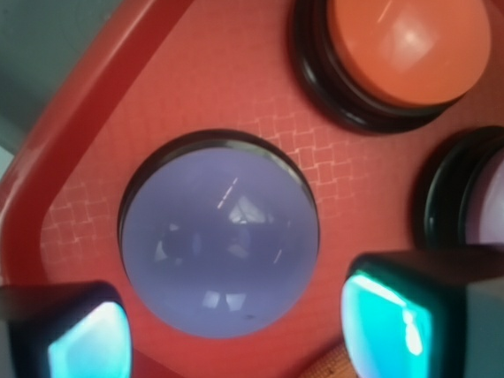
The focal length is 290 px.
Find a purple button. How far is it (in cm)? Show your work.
Position in the image: (220, 242)
Edge pixels: (219, 132), (219, 337)
Apparent size = 337 − 132 = 205 px
Actual size ≈ 7.6 cm
Depth = focal length × actual size / apparent size = 290 × 7.6 / 205 = 10.8 cm
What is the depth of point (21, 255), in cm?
12.0
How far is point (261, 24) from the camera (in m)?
0.126
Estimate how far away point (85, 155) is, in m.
0.127
